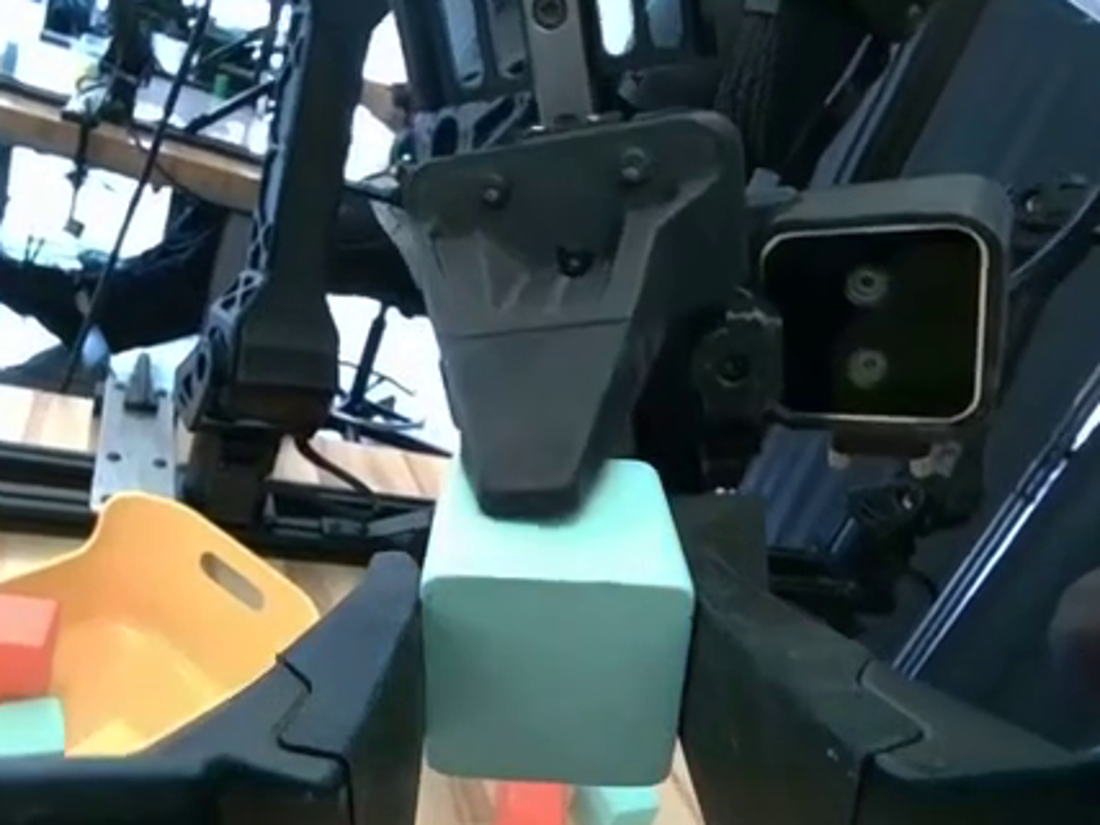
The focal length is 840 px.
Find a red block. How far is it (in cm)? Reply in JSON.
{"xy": [19, 622], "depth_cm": 35.8}
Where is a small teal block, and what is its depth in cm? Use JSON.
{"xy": [24, 725], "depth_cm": 34.4}
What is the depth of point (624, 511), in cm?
10.4
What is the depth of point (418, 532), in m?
0.607
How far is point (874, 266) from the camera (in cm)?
17.1
